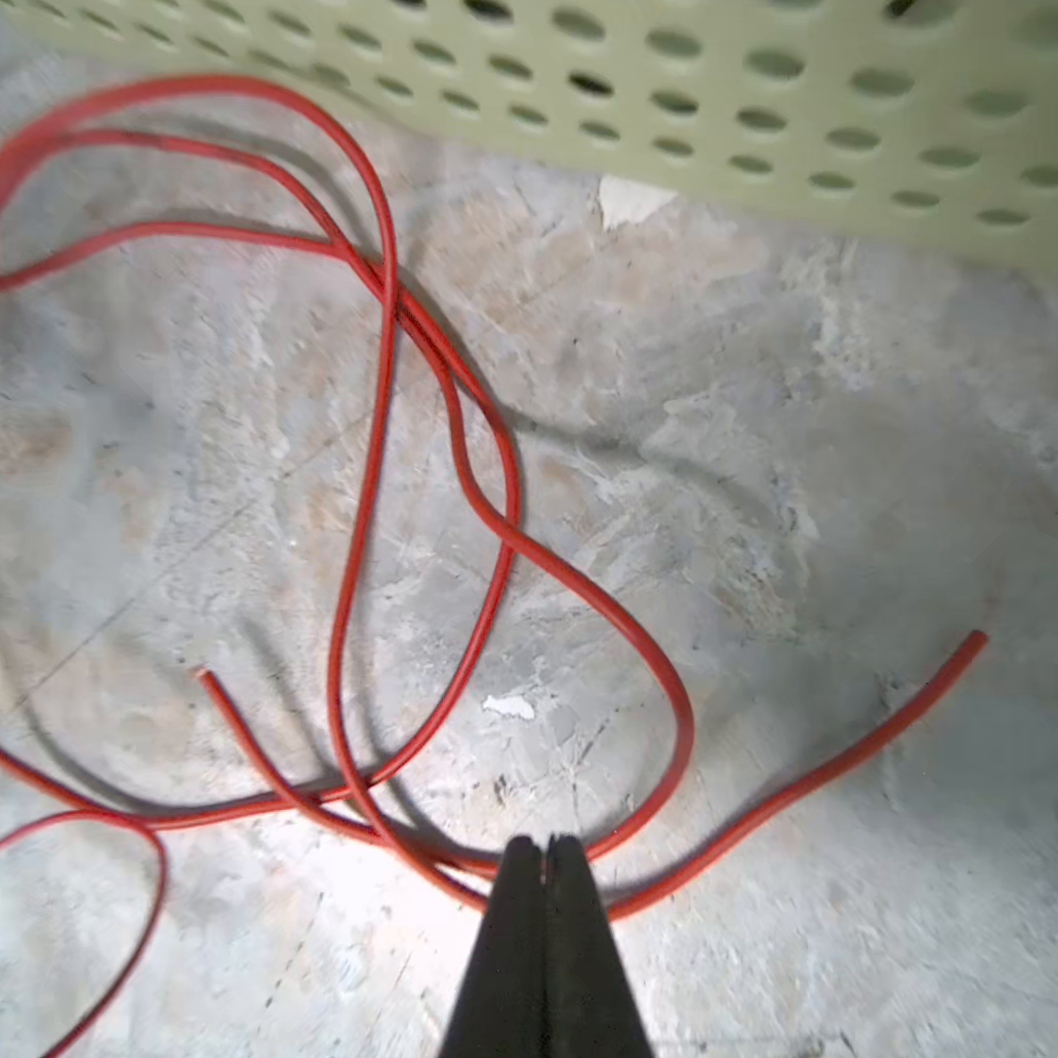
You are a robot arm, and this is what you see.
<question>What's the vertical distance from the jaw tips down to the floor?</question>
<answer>About 60 millimeters</answer>
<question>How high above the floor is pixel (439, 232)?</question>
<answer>About 0 millimeters</answer>
